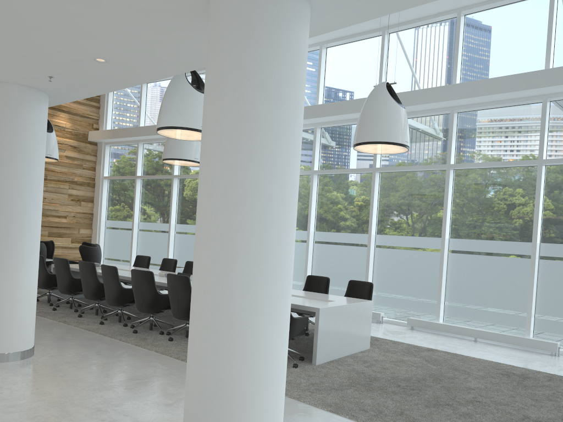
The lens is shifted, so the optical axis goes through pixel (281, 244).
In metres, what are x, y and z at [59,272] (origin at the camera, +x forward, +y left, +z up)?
(8.87, 4.04, -0.50)

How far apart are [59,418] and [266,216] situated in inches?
101

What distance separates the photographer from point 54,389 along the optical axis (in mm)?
4652

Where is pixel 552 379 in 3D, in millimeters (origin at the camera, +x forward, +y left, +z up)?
(6234, -3462, -1723)

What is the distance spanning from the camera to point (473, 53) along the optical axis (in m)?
9.16

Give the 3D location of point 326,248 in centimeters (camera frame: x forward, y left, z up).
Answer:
(1114, -102, -8)

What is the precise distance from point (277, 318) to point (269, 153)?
3.32 feet

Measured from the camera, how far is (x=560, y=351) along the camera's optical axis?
7894 mm

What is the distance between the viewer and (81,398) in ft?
14.7

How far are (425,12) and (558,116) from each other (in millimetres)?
3263

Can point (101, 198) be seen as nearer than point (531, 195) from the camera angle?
No

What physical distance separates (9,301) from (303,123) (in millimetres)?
7732

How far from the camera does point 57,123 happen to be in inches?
580

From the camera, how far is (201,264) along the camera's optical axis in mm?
2995

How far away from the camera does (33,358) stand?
567cm

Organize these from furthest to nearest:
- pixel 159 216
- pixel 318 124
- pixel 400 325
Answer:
1. pixel 159 216
2. pixel 318 124
3. pixel 400 325

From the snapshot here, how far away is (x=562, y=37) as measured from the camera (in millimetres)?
8183

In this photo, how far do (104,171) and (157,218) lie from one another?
9.13 feet

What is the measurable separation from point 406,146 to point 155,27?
15.4 feet

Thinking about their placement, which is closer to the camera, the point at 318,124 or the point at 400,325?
the point at 400,325

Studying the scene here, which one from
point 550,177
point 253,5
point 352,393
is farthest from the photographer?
point 550,177

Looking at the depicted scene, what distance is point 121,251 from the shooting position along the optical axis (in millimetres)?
15421
